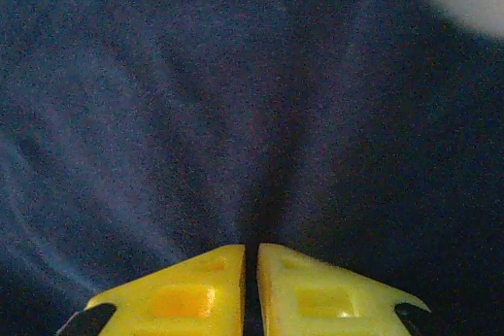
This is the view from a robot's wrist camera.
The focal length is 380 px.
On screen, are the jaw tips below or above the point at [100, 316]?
In the picture, the jaw tips are above the point at [100, 316].

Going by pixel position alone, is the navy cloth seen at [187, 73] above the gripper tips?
Yes.

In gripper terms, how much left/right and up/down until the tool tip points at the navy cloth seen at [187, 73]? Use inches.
For the TCP to aim directly at the navy cloth, the required in-plane correction is 0.7 inches to the left and 1.6 inches up.

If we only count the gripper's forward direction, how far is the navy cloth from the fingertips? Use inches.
Only counting the approach direction, the navy cloth is forward of the fingertip plane by 1.0 inches.

